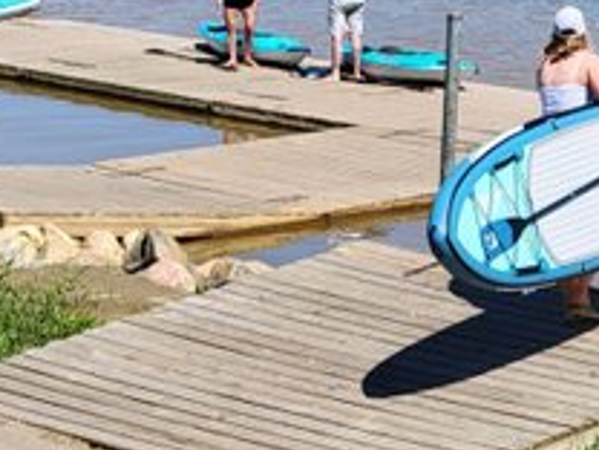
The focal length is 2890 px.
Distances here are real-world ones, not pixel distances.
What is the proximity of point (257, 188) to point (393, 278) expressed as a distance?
6577 mm

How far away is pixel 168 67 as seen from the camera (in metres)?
29.9

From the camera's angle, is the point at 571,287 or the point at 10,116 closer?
the point at 571,287

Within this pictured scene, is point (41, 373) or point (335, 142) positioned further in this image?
point (335, 142)

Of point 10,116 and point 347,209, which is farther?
point 10,116

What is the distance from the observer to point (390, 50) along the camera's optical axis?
96.9 ft

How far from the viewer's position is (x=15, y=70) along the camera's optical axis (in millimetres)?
30117

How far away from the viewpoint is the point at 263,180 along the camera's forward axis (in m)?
23.9

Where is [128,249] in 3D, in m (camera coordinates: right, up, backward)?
(-1.20, -0.17, -20.18)

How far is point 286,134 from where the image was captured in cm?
2700

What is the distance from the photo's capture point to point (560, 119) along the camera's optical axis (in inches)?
660

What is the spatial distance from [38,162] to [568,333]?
10.9m

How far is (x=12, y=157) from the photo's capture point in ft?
86.8

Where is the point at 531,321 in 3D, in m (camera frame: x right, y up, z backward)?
(1.30, -0.54, -16.25)

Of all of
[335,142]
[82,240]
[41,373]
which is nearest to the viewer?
[41,373]

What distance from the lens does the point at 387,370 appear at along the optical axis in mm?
15500

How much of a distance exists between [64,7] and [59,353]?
73.5 feet

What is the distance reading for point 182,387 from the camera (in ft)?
50.5

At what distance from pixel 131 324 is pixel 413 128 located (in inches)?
401

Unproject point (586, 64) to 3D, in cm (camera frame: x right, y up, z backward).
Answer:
(165, 92, -1661)

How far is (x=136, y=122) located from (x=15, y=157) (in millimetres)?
1940

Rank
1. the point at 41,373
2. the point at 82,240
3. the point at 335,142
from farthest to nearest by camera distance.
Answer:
the point at 335,142
the point at 82,240
the point at 41,373

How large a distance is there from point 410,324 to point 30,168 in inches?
331
